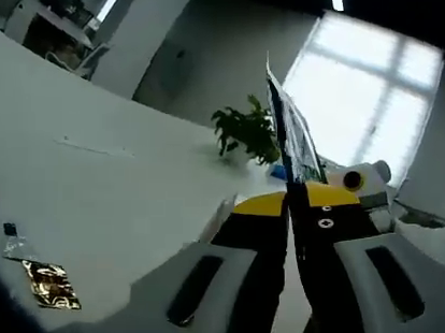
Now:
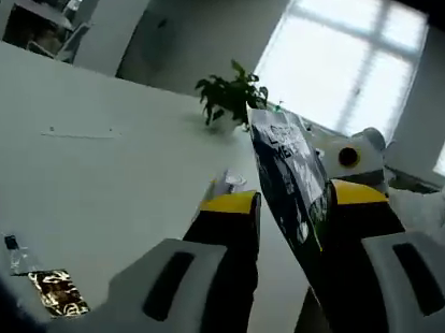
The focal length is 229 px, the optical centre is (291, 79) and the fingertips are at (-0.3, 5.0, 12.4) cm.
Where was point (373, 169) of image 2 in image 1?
[375, 192]
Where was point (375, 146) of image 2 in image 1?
[381, 174]
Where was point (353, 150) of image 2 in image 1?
[356, 174]
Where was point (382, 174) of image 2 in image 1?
[385, 199]
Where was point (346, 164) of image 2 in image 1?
[350, 188]
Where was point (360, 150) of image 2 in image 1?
[364, 174]
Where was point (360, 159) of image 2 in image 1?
[363, 183]
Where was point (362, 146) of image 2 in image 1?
[367, 171]
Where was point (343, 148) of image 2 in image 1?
[348, 172]
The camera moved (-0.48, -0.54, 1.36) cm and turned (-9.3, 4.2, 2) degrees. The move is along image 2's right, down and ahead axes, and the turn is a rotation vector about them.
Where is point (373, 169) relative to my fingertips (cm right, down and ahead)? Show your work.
Match in image 1: (375, 192)
Lens distortion: too large to triangulate
Depth by eye ≈ 23.6 cm
Right of the camera ≈ 9.4 cm
Down from the camera ≈ 10.4 cm
From the fingertips = (right, down, depth) - fingertips = (9.4, 10.4, 23.6) - (-0.3, 5.0, 12.4) = (9.7, 5.4, 11.2) cm
Between the fingers? no
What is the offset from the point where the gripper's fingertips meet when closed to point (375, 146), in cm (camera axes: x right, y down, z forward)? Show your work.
Match in image 1: (381, 174)
Lens distortion: too large to triangulate
Depth by eye ≈ 25.2 cm
Right of the camera ≈ 10.1 cm
Down from the camera ≈ 8.1 cm
From the fingertips = (right, down, depth) - fingertips = (10.1, 8.1, 25.2) - (-0.3, 5.0, 12.4) = (10.4, 3.1, 12.8) cm
Between the fingers? no
